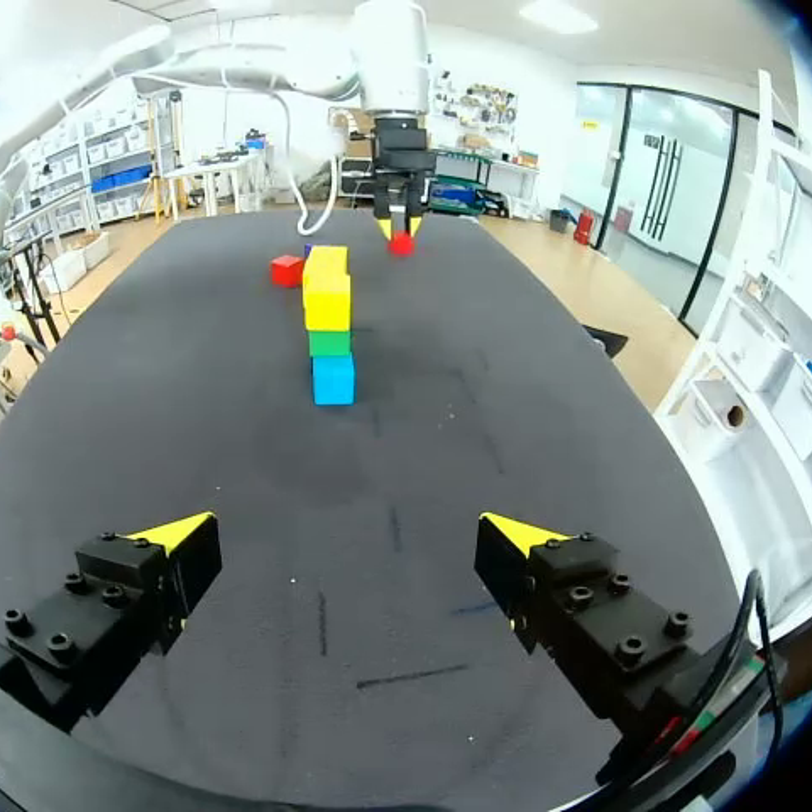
**Question:** What's the distance from my viewpoint to the red cube seen at (288, 269) in centimeters? Leave out the unit.
**Answer:** 40.9

**Question:** For the yellow cube seen at (329, 291), is its width over 1 centimeter? Write 1 for yes and 0 for no.
**Answer:** 1

**Question:** Compute the depth of the yellow cube seen at (329, 291) in camera coordinates. (Unit: centimeters) Leave out the unit.
**Answer:** 22.9

**Question:** If I drew a straight line from the yellow cube seen at (329, 291) to the red cube seen at (288, 269), how long would it be in centimeters? Leave out the unit.
**Answer:** 20.9

